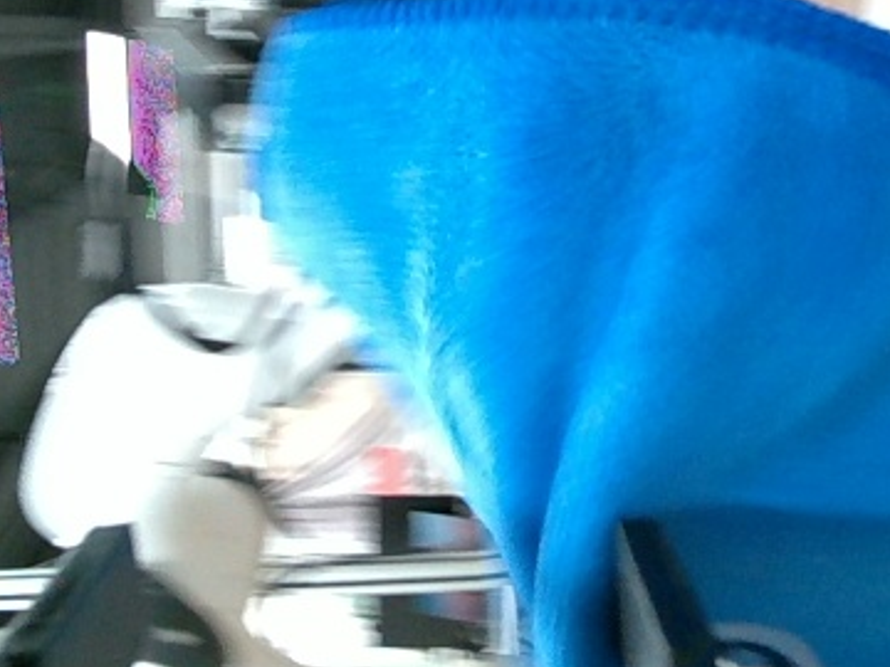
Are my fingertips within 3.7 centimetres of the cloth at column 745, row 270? no
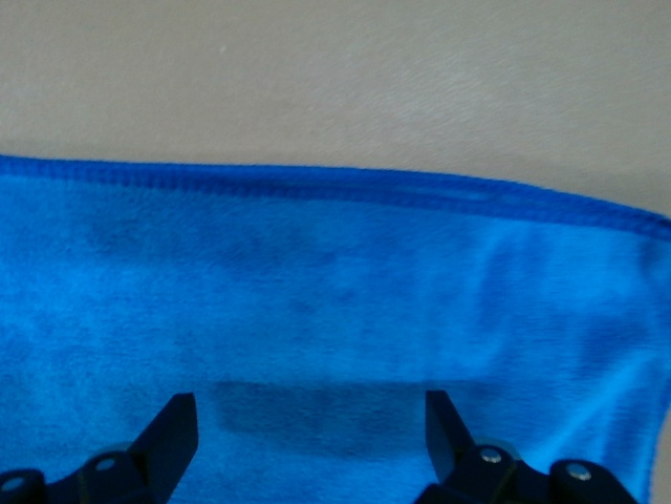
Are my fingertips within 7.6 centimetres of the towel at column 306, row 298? yes
